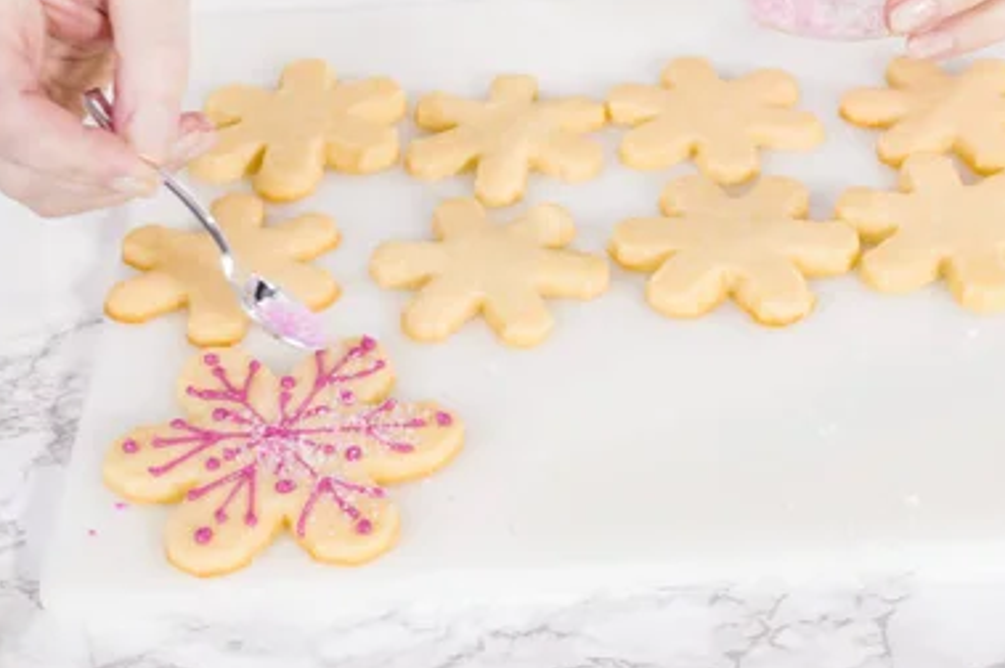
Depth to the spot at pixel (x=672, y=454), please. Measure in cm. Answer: About 67.6 centimeters.
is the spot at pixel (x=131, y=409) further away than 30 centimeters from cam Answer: Yes.
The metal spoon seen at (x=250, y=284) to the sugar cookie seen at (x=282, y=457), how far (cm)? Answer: About 6.7 centimeters.
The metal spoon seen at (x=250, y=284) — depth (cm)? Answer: About 71.7 centimeters.
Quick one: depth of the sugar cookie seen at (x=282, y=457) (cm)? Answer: About 66.7 centimeters.
